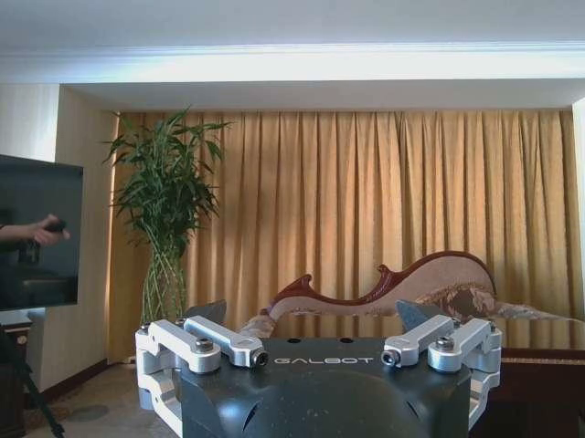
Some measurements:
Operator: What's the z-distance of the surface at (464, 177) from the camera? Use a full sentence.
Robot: The estimated depth of the surface at (464, 177) from the camera is 325.4 cm.
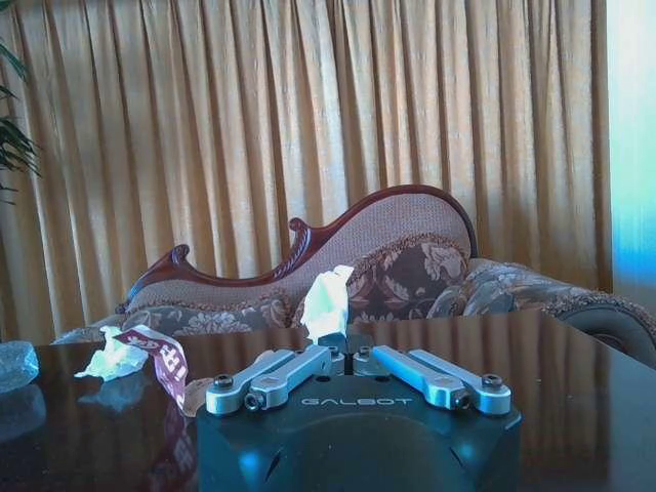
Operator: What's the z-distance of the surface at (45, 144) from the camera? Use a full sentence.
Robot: The estimated depth of the surface at (45, 144) from the camera is 238.0 cm.
